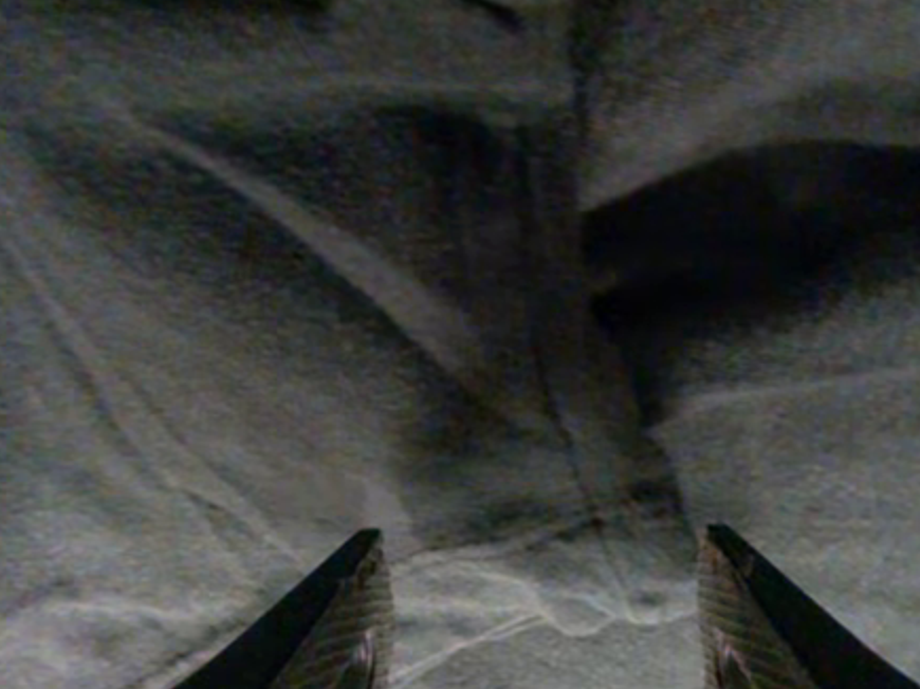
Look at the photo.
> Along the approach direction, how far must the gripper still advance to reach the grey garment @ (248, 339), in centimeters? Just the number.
1.1
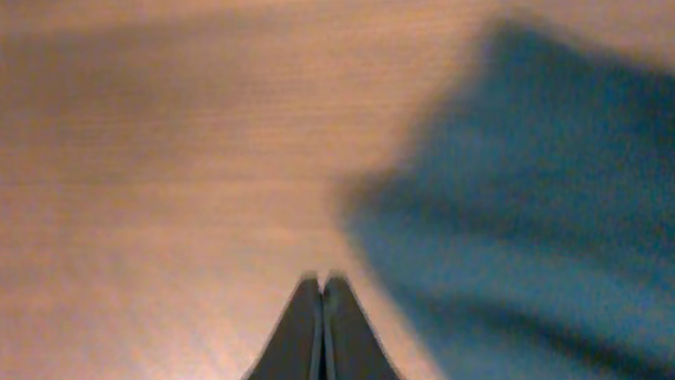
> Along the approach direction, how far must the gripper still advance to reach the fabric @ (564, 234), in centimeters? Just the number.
6.5
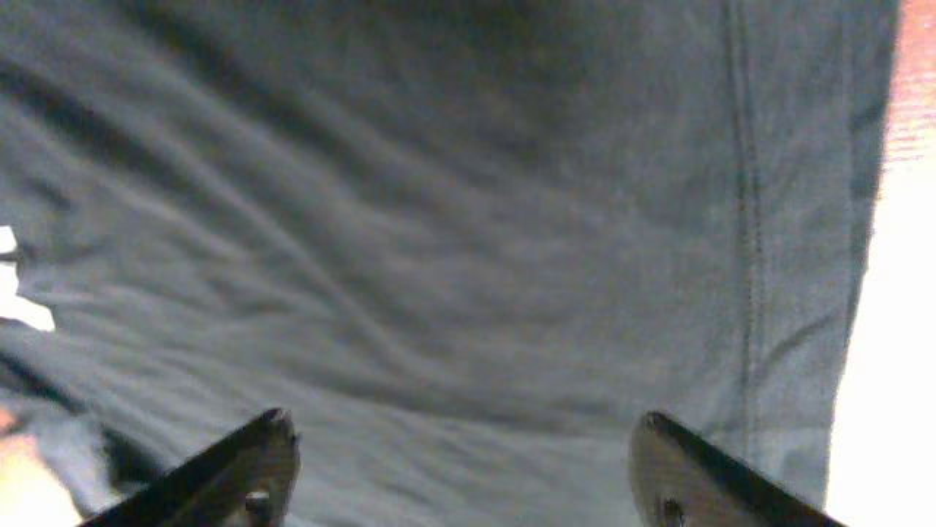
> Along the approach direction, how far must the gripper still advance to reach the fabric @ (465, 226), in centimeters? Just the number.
9.7
